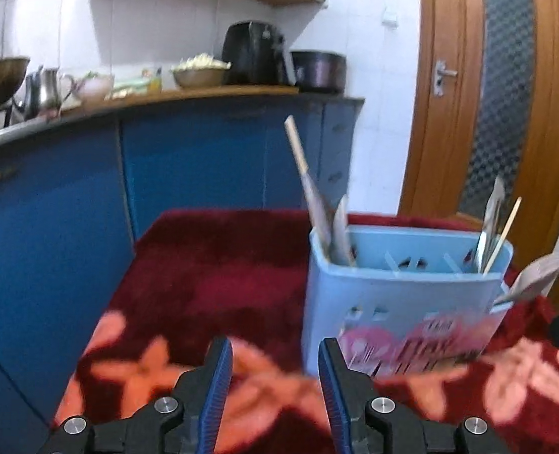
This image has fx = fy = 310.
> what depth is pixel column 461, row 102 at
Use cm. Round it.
118cm
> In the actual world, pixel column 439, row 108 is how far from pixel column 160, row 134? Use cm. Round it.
124cm
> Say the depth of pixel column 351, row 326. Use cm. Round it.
21cm
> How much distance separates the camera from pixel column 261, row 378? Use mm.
225mm
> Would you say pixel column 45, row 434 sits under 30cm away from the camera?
no
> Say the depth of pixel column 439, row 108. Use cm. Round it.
125cm
